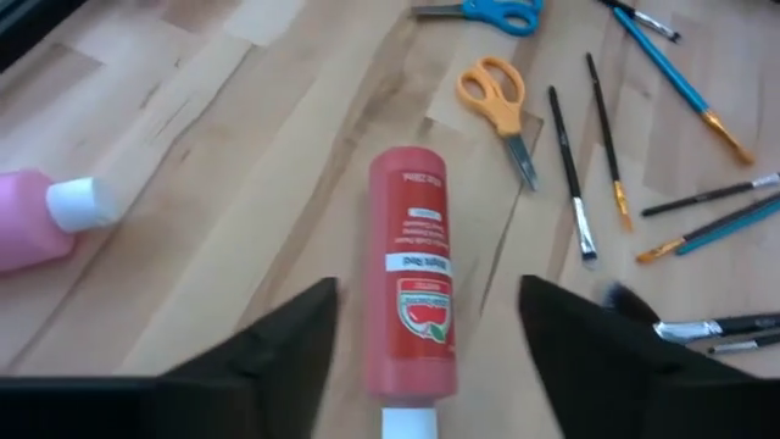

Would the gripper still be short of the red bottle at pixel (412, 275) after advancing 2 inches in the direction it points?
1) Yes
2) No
1
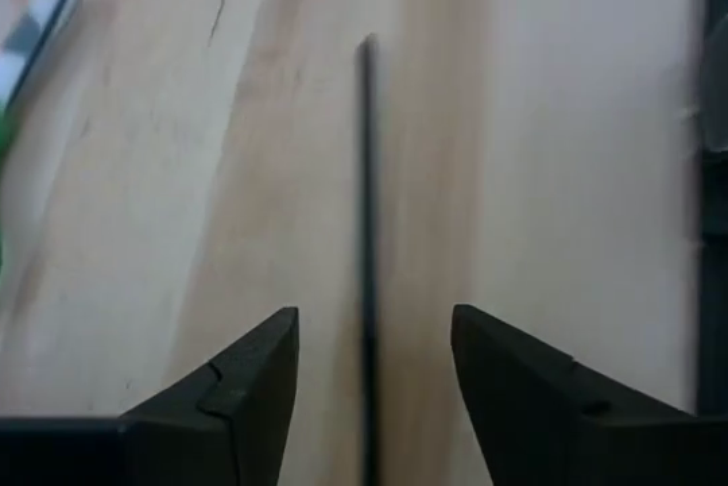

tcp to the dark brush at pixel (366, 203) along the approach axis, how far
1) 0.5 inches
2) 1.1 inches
2
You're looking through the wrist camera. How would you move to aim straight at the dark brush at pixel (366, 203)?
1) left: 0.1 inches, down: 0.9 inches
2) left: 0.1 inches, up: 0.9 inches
2
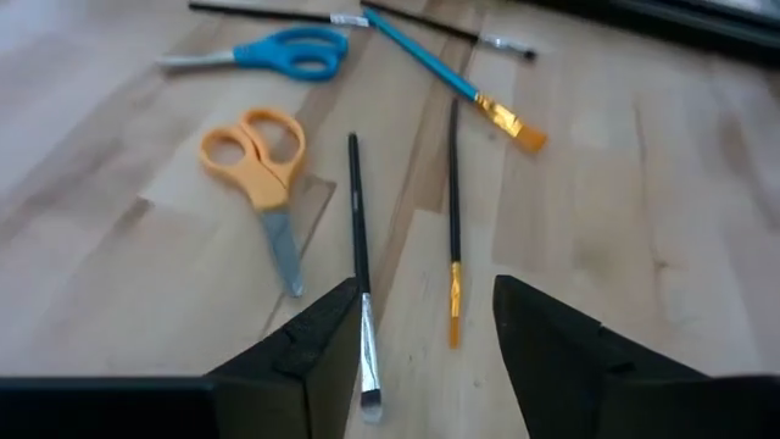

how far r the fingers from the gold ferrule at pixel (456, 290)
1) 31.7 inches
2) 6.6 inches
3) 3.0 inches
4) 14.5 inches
3
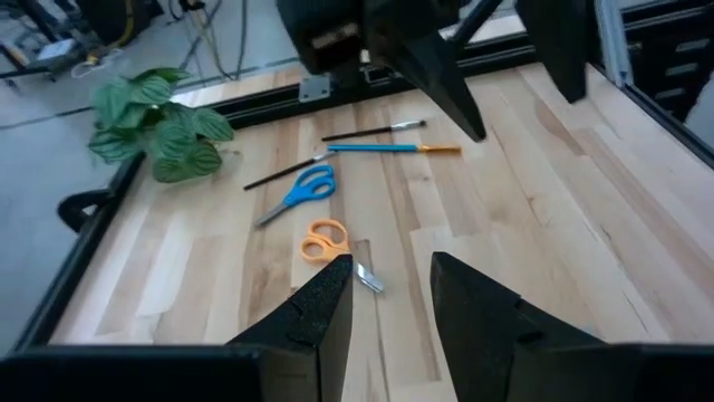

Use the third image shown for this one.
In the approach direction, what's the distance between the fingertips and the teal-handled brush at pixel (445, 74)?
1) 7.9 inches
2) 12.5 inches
1
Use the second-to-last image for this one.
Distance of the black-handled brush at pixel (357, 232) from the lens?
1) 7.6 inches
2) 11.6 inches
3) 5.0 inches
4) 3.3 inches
1
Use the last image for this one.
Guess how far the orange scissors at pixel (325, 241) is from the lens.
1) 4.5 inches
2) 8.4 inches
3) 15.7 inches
3
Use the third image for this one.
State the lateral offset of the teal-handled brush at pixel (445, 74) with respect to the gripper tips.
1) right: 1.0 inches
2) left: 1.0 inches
1
